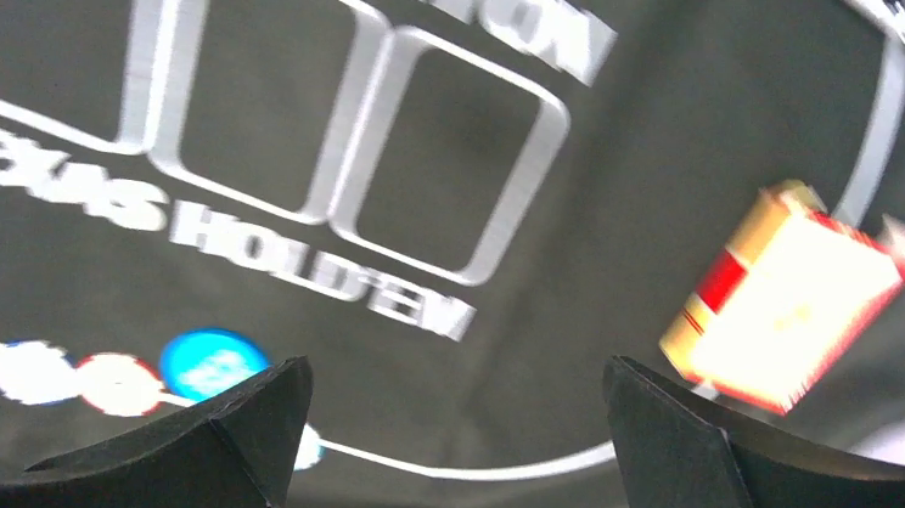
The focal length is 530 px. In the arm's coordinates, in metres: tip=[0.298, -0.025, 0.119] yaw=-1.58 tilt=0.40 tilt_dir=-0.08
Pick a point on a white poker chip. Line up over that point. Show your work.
White poker chip: pixel (119, 383)
Going straight down, the gripper lands at: (449, 233)
Offset right in the image ≈ -0.173 m
Offset up in the image ≈ -0.080 m
Image right, in the arm's axes = (cos(yaw), sin(yaw)) = (cos(-1.58), sin(-1.58)) = (-0.009, -1.000)
Image up, in the arm's axes = (-sin(yaw), cos(yaw)) = (1.000, -0.009)
Move = offset right × image right + offset up × image up = -0.173 × (-0.009, -1.000) + (-0.080) × (1.000, -0.009) = (-0.078, 0.174) m
Goal = tip + move = (0.298, -0.025) + (-0.078, 0.174) = (0.220, 0.149) m
Distance to move = √((-0.078)² + 0.174²) = 0.191 m
Lined up to begin with (within 0.02 m)? 0.191 ≥ 0.02, so no
